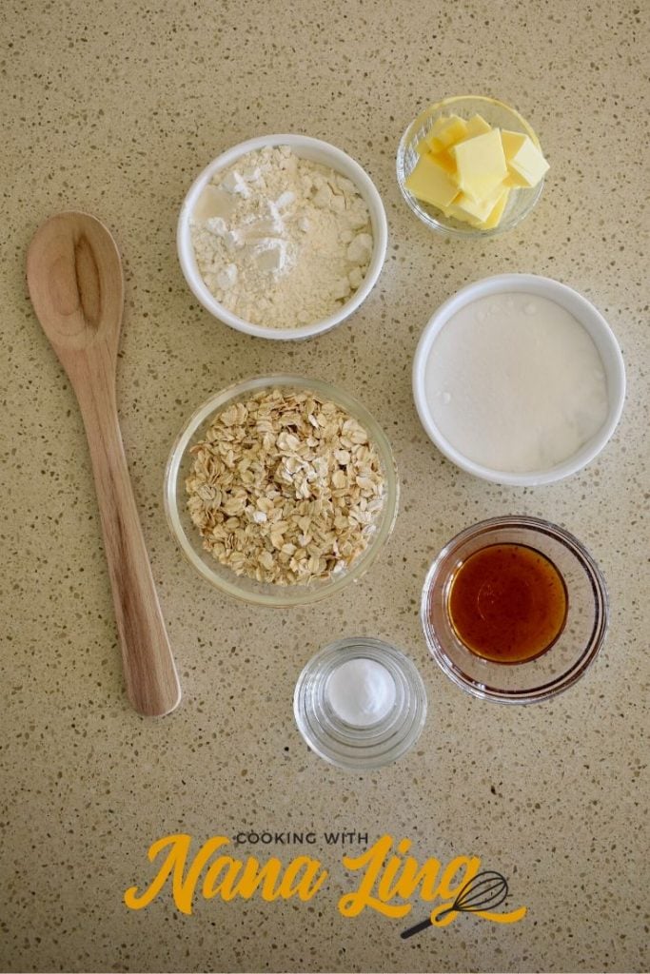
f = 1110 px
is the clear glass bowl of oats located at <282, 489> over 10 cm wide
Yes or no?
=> Yes.
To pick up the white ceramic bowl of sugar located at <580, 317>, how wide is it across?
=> 12.2 cm.
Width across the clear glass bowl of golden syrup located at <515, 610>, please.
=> 10.8 cm.
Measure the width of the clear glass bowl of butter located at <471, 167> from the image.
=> 8.4 cm.
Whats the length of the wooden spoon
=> 30.0 cm.
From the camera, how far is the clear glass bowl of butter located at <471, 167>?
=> 61.1 cm.
